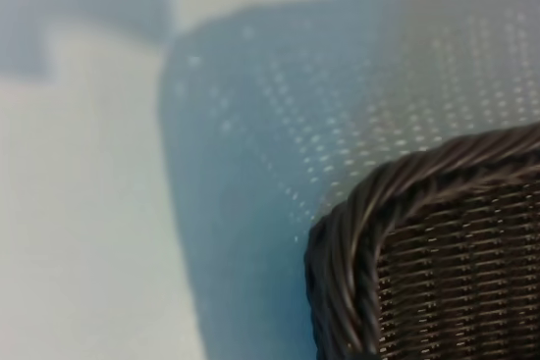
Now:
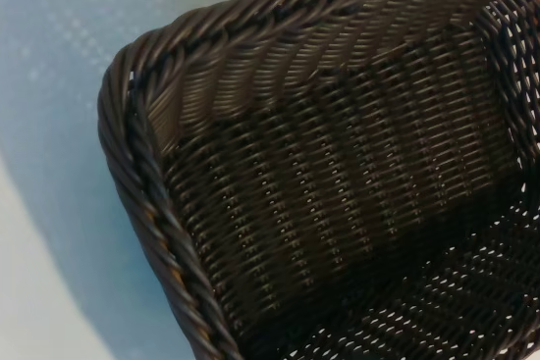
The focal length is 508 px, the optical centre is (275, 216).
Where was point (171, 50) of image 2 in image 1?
[423, 181]
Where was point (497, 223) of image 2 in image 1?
out of view
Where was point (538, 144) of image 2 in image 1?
out of view
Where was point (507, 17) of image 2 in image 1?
out of view
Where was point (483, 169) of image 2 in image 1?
out of view
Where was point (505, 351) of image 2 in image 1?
out of view
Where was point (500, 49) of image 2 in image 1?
out of view
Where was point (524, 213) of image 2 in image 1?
out of view
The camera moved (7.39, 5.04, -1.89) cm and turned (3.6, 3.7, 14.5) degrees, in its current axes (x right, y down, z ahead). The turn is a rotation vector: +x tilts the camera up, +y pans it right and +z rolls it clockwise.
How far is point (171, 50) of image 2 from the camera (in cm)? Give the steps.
Match in image 1: (423, 181)
Lens distortion: small
Corrected for the turn = (423, 181) rotated by (-3.6, -3.7, -14.5) degrees = (379, 182)
Parallax in x = 379 − 171 = 208 px
Pixels from centre = 379 − 275 = 104 px
Depth = (focal length × move right − pixels from centre × move ahead) / parallax = (508 × 7.39 − 104 × (-1.89)) / 208 = (3754.12 − (-196.56)) / 208 = 3950.68 / 208 = 19.0 cm
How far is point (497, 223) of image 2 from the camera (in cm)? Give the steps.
Match in image 1: out of view, so can't triangulate
Estimated depth ≈ 37.9 cm
